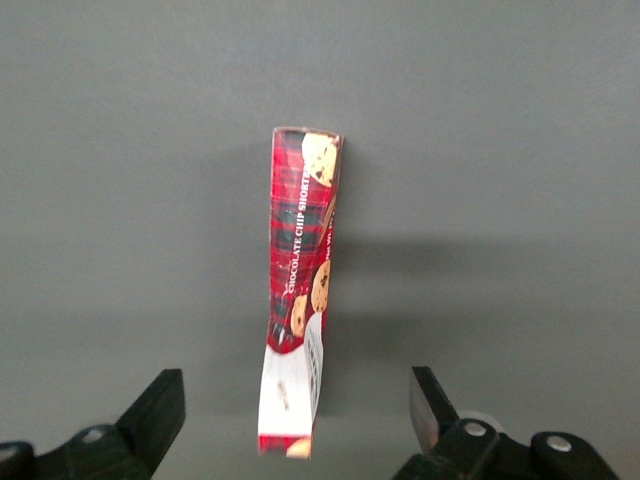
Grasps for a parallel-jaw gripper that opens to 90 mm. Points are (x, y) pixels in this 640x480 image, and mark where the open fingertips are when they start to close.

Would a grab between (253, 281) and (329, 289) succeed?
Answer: Yes

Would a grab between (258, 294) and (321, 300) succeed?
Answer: Yes

